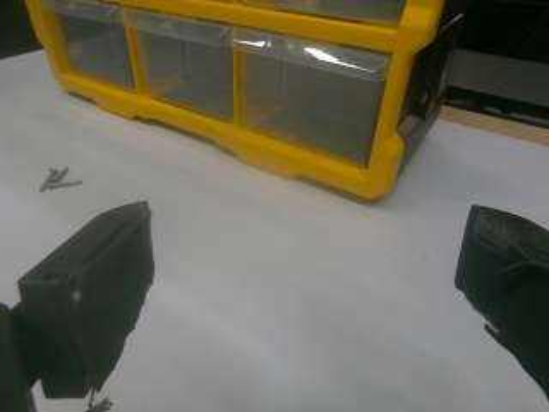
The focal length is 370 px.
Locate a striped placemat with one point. Not in view
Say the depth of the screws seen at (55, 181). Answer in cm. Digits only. 29.2
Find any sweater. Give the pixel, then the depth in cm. No sweater in view
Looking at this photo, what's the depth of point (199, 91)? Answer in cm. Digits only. 32.6
